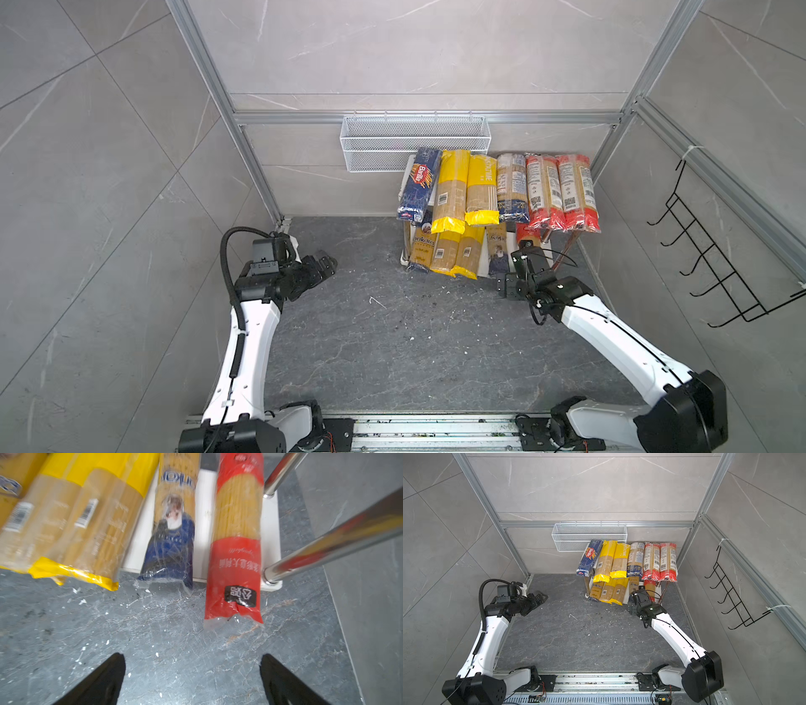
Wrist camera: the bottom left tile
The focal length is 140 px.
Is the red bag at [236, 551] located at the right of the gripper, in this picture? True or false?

True.

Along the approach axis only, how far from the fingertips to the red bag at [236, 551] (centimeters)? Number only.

11.9

